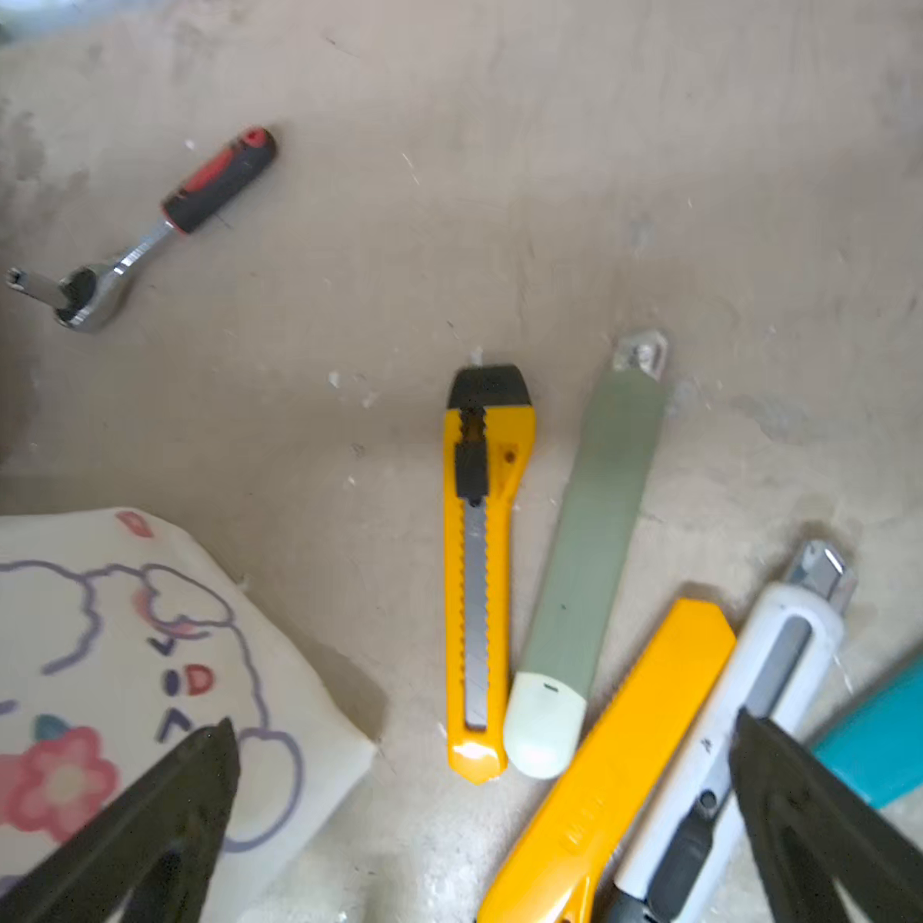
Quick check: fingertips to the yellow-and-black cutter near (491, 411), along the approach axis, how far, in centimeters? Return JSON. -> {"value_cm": 13.8}
